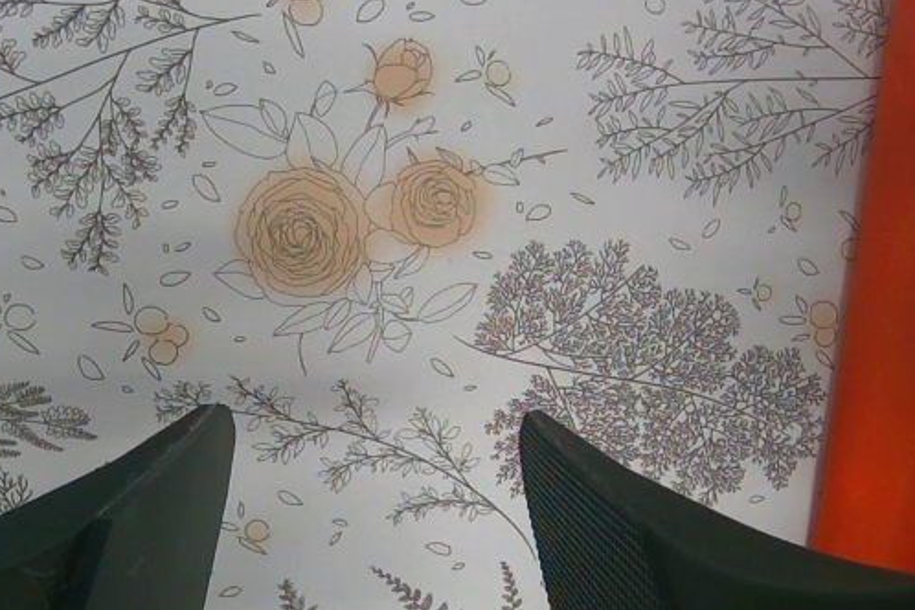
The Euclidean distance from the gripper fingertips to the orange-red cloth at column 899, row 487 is 21.0 centimeters.
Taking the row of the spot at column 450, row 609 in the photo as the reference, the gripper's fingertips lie above it.
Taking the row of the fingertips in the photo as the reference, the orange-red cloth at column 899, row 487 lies below it.
